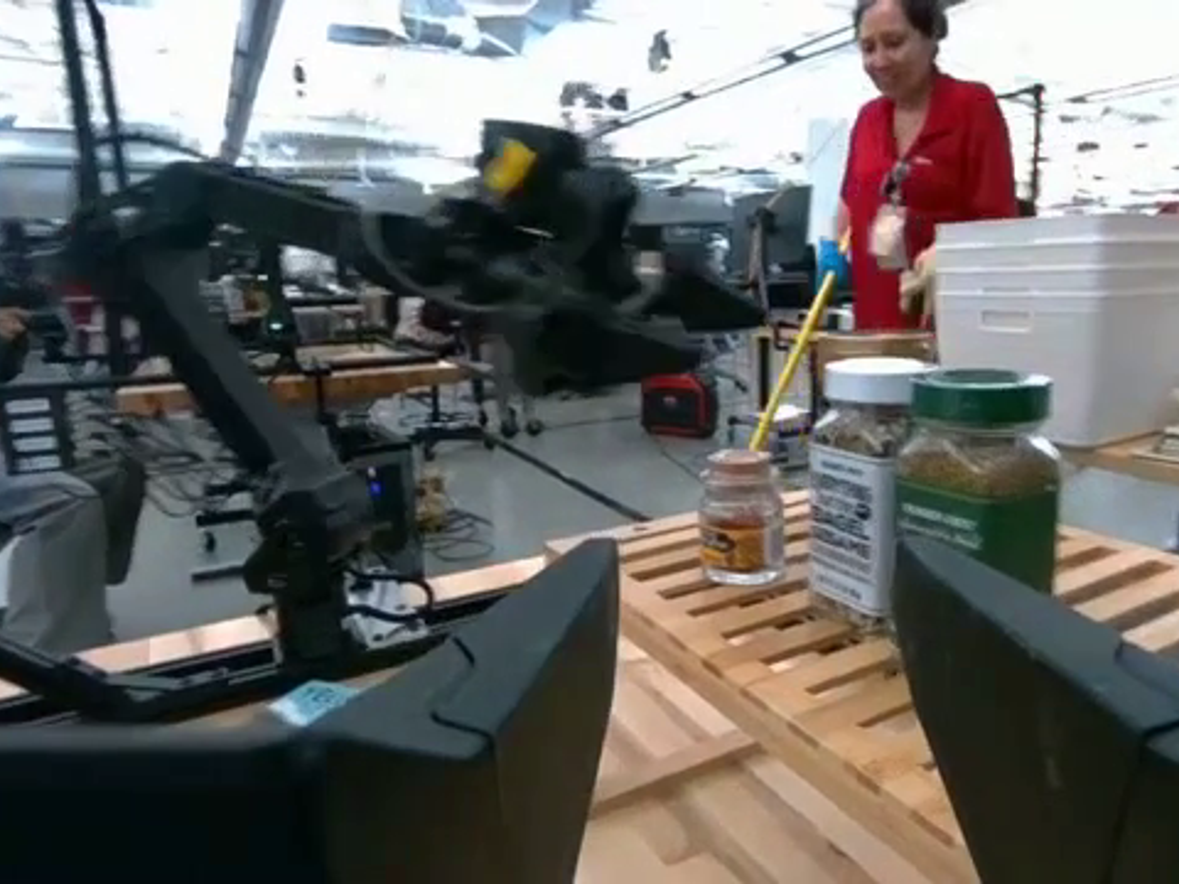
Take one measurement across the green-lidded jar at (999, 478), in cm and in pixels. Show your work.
True span ≈ 5.1 cm
Endpoints: (897, 473), (1058, 482)
Apparent span = √((1058 − 897)² + (482 − 473)²) = 161 px
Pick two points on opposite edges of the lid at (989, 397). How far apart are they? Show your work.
True span ≈ 4.2 cm
Endpoints: (912, 397), (1050, 397)
Apparent span = 1050 − 912 = 138 px
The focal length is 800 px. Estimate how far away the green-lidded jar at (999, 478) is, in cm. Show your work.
Distance from the camera = focal length × true span / apparent span = 800 × 5.1 / 161 = 25.3 cm
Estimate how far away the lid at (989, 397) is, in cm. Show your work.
Distance from the camera = focal length × true span / apparent span = 800 × 4.2 / 138 = 24.3 cm
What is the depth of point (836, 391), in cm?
31.6
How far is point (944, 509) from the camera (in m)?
0.26
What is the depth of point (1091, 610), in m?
0.33
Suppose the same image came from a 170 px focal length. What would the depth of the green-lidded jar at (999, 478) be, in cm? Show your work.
Distance from the camera = focal length × true span / apparent span = 170 × 5.1 / 161 = 5.4 cm
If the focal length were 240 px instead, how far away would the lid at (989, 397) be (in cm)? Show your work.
Distance from the camera = focal length × true span / apparent span = 240 × 4.2 / 138 = 7.3 cm
